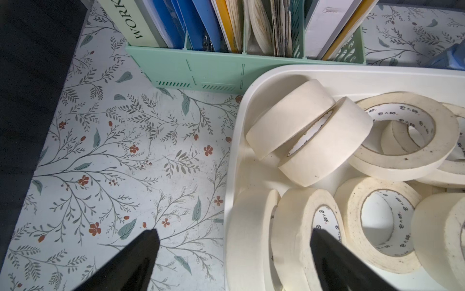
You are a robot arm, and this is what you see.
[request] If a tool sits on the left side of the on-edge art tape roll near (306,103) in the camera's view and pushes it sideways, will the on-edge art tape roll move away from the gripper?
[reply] yes
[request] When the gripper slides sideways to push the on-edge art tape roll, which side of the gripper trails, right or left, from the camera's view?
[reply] left
